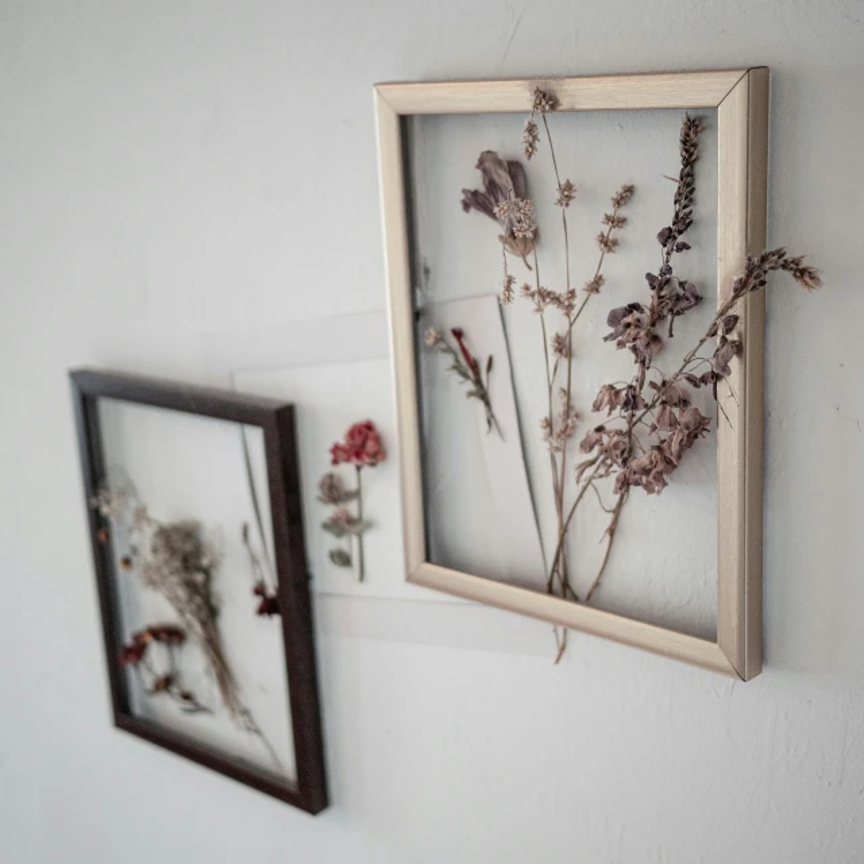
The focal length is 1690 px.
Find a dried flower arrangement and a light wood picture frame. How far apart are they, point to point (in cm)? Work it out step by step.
Dried flower arrangement: at (636, 327), depth ~ 82.3 cm
Light wood picture frame: at (747, 369), depth ~ 79.3 cm
Gap across the image ~ 5.3 cm
Depth gap = 82.3 - 79.3 = 3.0 cm
Distance = sqrt(gap across the image**2 + depth gap**2) = sqrt(5.3**2 + 3.0**2) = 6.1 cm
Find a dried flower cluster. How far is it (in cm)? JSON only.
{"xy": [556, 303], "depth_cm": 85.8}
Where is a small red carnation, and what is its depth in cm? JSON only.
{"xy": [359, 446], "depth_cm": 96.5}
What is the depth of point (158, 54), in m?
1.009
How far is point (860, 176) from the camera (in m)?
0.766
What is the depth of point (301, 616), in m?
1.031
